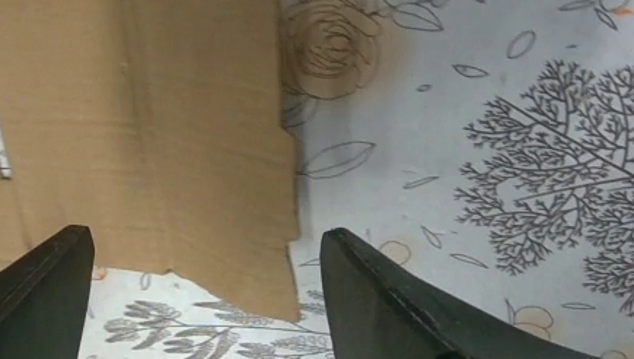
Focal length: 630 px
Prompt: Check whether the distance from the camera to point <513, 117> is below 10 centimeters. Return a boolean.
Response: false

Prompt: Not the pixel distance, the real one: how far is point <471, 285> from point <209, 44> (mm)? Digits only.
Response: 98

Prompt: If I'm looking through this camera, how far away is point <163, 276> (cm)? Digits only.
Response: 20.1

